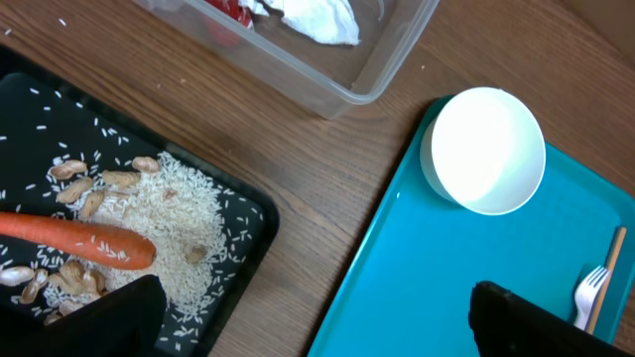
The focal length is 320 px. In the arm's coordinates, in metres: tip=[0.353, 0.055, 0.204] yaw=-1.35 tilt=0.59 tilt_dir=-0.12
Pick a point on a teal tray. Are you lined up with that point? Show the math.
Teal tray: at (435, 248)
Spot straight below the gripper: (269, 236)
Offset right in the image ≈ 0.171 m
Offset up in the image ≈ -0.015 m
Image right, in the arm's axes = (cos(yaw), sin(yaw)) = (cos(-1.35), sin(-1.35)) = (0.219, -0.976)
Image up, in the arm's axes = (-sin(yaw), cos(yaw)) = (0.976, 0.219)
Move = offset right × image right + offset up × image up = 0.171 × (0.219, -0.976) + (-0.015) × (0.976, 0.219) = (0.023, -0.170) m
Target = tip + move = (0.353, 0.055) + (0.023, -0.170) = (0.376, -0.115) m
Distance to move = √(0.023² + (-0.170)²) = 0.172 m
Lined up (within 0.02 m)? 0.172 ≥ 0.02, so no
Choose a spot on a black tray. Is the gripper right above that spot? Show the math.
Black tray: at (30, 148)
Spot straight below the gripper: (269, 236)
Offset right in the image ≈ -0.199 m
Offset up in the image ≈ 0.073 m
Image right, in the arm's axes = (cos(yaw), sin(yaw)) = (cos(-1.35), sin(-1.35)) = (0.219, -0.976)
Image up, in the arm's axes = (-sin(yaw), cos(yaw)) = (0.976, 0.219)
Move = offset right × image right + offset up × image up = -0.199 × (0.219, -0.976) + 0.073 × (0.976, 0.219) = (0.028, 0.210) m
Target = tip + move = (0.353, 0.055) + (0.028, 0.210) = (0.381, 0.265) m
Distance to move = √(0.028² + 0.210²) = 0.212 m
Lined up (within 0.02 m)? 0.212 ≥ 0.02, so no
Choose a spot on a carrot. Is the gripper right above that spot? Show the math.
Carrot: at (66, 236)
Spot straight below the gripper: (269, 236)
Offset right in the image ≈ -0.158 m
Offset up in the image ≈ 0.002 m
Image right, in the arm's axes = (cos(yaw), sin(yaw)) = (cos(-1.35), sin(-1.35)) = (0.219, -0.976)
Image up, in the arm's axes = (-sin(yaw), cos(yaw)) = (0.976, 0.219)
Move = offset right × image right + offset up × image up = -0.158 × (0.219, -0.976) + 0.002 × (0.976, 0.219) = (-0.033, 0.155) m
Target = tip + move = (0.353, 0.055) + (-0.033, 0.155) = (0.320, 0.210) m
Distance to move = √((-0.033)² + 0.155²) = 0.158 m
Lined up (within 0.02 m)? 0.158 ≥ 0.02, so no
